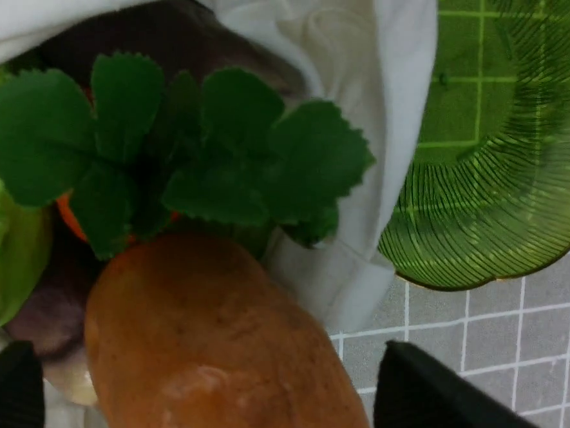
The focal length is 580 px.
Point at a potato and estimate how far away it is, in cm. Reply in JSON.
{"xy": [225, 389], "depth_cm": 11.6}
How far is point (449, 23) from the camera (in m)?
0.37
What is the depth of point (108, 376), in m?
0.14
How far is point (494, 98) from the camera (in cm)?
38.2
